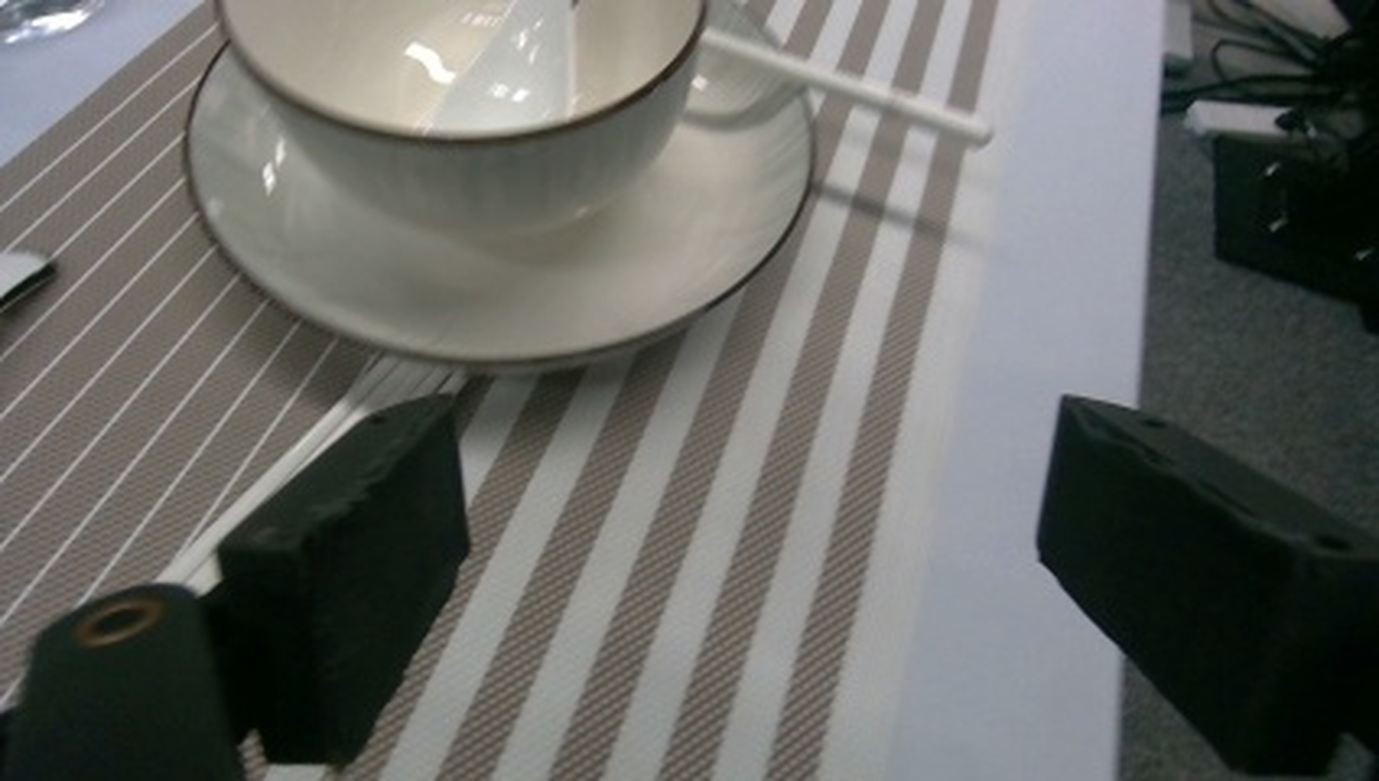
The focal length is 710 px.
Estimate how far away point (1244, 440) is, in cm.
97.5
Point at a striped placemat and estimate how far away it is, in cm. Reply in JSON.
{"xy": [668, 642], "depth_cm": 17.1}
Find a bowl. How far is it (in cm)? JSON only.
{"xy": [479, 109], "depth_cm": 20.3}
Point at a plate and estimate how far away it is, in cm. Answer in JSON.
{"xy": [561, 297], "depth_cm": 20.6}
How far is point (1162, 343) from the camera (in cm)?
104.3
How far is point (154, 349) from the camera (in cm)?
19.6
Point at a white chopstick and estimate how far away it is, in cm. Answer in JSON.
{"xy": [931, 115], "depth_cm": 21.4}
